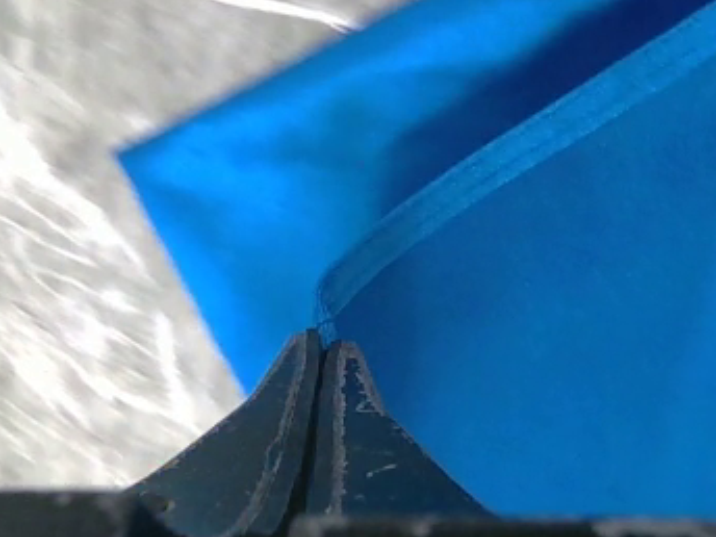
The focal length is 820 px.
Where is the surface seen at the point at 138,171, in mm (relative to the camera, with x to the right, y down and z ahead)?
(-56, -25, 210)

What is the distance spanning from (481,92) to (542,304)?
0.171 feet

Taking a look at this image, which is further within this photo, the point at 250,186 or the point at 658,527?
the point at 250,186

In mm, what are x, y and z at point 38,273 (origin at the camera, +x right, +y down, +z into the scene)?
(-86, 1, 220)

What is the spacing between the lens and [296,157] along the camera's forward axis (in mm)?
201

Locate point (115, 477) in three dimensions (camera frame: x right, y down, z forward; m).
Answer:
(-0.067, 0.058, 0.227)

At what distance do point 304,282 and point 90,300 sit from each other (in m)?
0.06

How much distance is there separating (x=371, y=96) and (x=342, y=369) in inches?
3.47

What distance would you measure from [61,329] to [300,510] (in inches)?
6.38

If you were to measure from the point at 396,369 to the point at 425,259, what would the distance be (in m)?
0.03

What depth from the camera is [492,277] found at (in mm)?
187

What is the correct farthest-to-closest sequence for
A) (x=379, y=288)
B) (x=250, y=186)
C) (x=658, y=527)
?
(x=250, y=186)
(x=379, y=288)
(x=658, y=527)

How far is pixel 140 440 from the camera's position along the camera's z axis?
22.4 centimetres

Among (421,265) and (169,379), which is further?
(169,379)

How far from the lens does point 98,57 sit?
0.681 feet

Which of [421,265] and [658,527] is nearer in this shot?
[658,527]

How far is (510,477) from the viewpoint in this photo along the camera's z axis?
19.5cm

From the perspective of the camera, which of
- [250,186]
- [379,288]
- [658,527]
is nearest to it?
[658,527]

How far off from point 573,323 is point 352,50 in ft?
0.27

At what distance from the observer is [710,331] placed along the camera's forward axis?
0.621 ft

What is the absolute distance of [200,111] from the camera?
205 millimetres

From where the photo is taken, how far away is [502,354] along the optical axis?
7.48 inches

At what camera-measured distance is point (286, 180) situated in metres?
0.20
